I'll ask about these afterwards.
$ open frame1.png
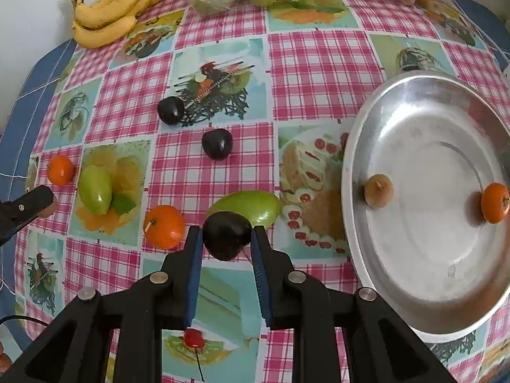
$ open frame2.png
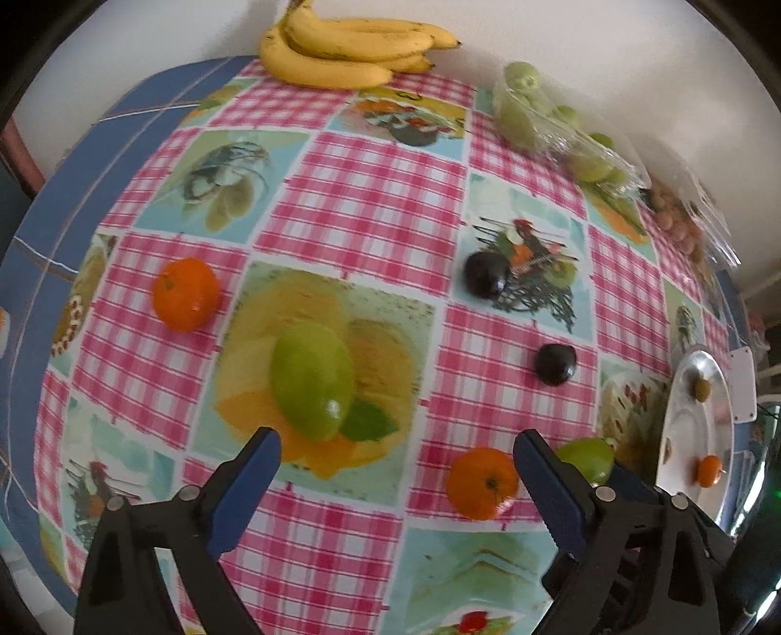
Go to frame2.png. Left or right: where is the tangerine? Left.
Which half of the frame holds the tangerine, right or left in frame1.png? Left.
